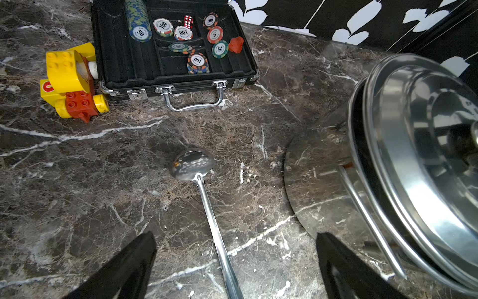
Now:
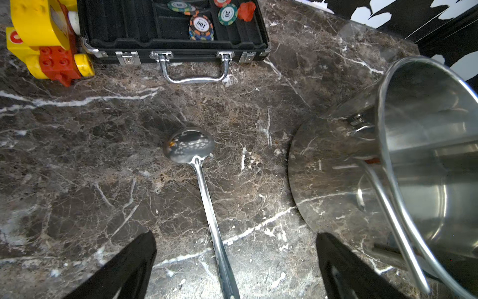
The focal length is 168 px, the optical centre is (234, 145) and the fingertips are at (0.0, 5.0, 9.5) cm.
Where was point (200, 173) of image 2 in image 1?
[202, 188]
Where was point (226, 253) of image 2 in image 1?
[231, 264]
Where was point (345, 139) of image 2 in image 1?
[336, 145]
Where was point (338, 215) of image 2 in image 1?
[338, 220]
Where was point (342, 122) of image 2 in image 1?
[331, 130]
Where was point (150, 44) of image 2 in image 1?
[155, 81]
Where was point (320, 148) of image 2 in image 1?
[313, 157]
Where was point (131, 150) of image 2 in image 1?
[141, 172]
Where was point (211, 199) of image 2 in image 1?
[214, 213]
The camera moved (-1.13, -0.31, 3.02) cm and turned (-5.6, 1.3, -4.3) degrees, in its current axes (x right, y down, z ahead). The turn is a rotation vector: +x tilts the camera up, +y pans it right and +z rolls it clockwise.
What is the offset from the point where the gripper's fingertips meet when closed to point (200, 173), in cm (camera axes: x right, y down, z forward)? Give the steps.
Same point in image 1: (202, 188)
Lens distortion: small
With the camera's turn undone = (202, 188) rotated by (5.6, -1.3, 4.3) degrees = (196, 168)
Parallax in y = 168 - 173 = -5 px, too small to triangulate
Estimated depth ~ 25.2 cm
Right of the camera ~ -5.2 cm
Down from the camera ~ 3.9 cm
From the fingertips = (right, down, depth) - fingertips = (-5.2, 3.9, 25.2) - (0.0, 5.0, 9.5) = (-5.2, -1.1, 15.7) cm
Would closing now pinch that exact spot? no
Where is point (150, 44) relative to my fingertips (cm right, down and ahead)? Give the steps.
Same point in image 1: (155, 81)
Lens distortion: small, but non-square pixels can throw off triangulation
Estimated depth ~ 24.5 cm
Right of the camera ~ -12.3 cm
Down from the camera ~ -13.7 cm
From the fingertips = (right, down, depth) - fingertips = (-12.3, -13.7, 24.5) - (0.0, 5.0, 9.5) = (-12.3, -18.7, 15.0) cm
Would closing now pinch that exact spot? no
